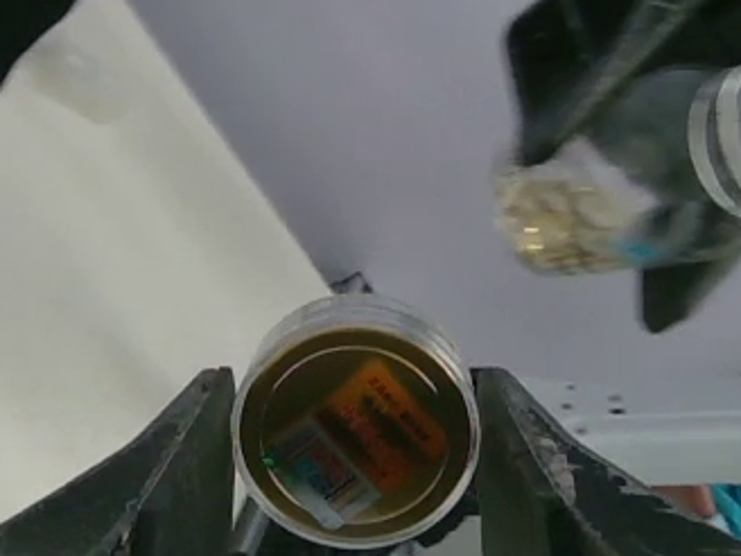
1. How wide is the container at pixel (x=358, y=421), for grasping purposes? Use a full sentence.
The width across the container at pixel (x=358, y=421) works out to 3.7 cm.
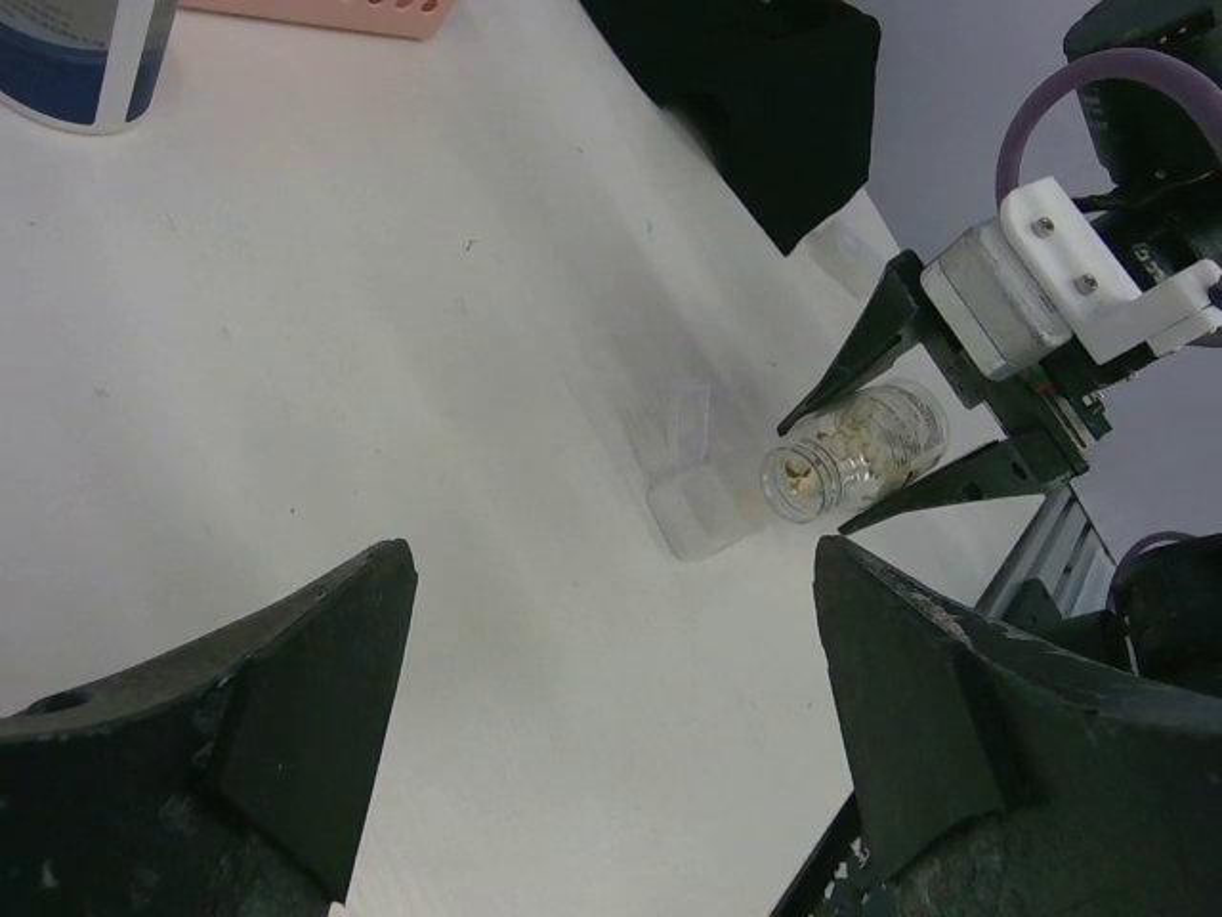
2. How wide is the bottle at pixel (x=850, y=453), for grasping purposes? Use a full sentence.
The width across the bottle at pixel (x=850, y=453) works out to 4.5 cm.
